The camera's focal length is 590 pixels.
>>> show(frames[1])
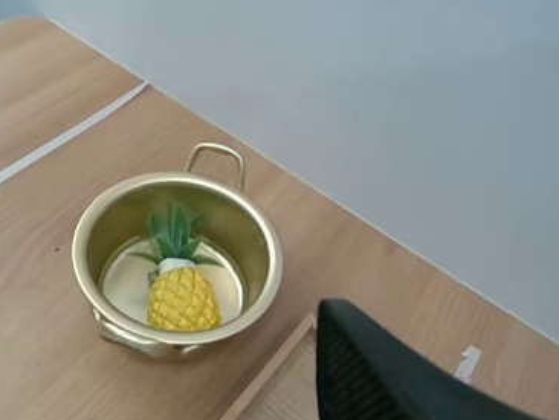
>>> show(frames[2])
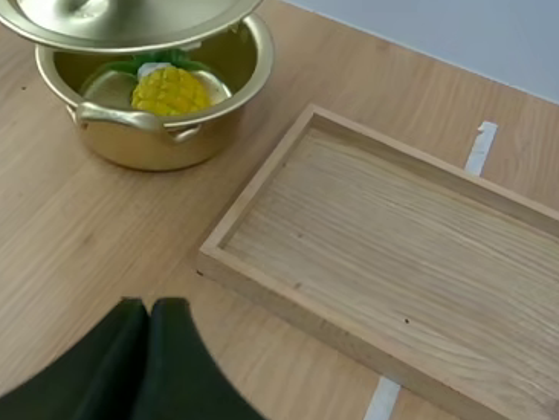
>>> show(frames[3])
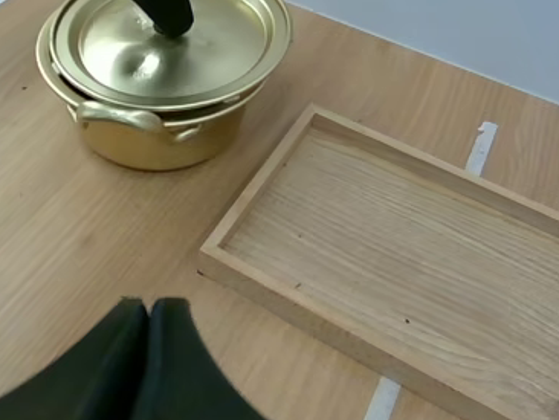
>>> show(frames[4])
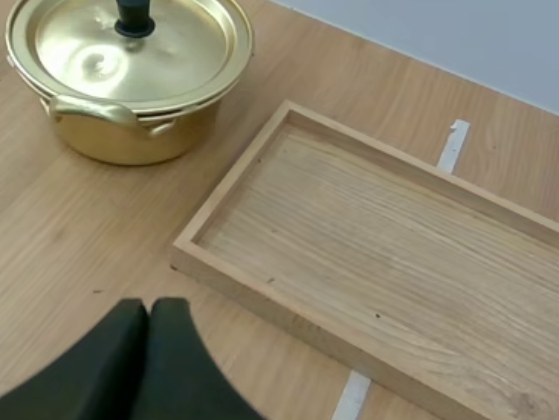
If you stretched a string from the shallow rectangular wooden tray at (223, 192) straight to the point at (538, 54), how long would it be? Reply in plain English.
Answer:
Between the shallow rectangular wooden tray at (223, 192) and the point at (538, 54), the distance is 30.0 centimeters.
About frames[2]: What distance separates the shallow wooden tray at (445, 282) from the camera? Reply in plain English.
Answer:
Seen from the camera, the shallow wooden tray at (445, 282) lies at a depth of 38.9 centimeters.
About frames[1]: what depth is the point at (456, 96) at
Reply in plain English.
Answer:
The z-distance from the camera to the point at (456, 96) is 48.7 centimeters.
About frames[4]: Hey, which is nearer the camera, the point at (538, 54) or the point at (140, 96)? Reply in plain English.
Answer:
Looking at the point at (538, 54) and the point at (140, 96), what sits nearer the lens is the point at (140, 96).
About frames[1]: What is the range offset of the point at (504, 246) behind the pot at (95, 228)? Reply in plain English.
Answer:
The depth offset of the point at (504, 246) relative to the pot at (95, 228) is 7.9 centimeters.
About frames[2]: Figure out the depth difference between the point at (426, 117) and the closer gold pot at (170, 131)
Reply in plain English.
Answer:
The depth offset of the point at (426, 117) relative to the gold pot at (170, 131) is 13.4 centimeters.
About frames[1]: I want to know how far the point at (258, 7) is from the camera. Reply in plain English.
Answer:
The depth at the point at (258, 7) is 54.1 centimeters.
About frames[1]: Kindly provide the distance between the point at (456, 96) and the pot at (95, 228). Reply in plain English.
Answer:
The 3D distance between the point at (456, 96) and the pot at (95, 228) comes to 30.9 centimeters.
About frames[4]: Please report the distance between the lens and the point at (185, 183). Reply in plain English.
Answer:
The point at (185, 183) appears at a camera distance of 41.6 centimeters.
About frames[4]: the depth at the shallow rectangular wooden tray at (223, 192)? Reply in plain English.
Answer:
The z-distance from the camera to the shallow rectangular wooden tray at (223, 192) is 38.6 centimeters.
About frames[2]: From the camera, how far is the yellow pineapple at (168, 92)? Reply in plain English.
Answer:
The distance from the camera to the yellow pineapple at (168, 92) is 38.9 centimeters.
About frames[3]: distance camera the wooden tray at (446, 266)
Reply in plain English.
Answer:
Looking through the camera, the wooden tray at (446, 266) is about 39.7 centimeters away.
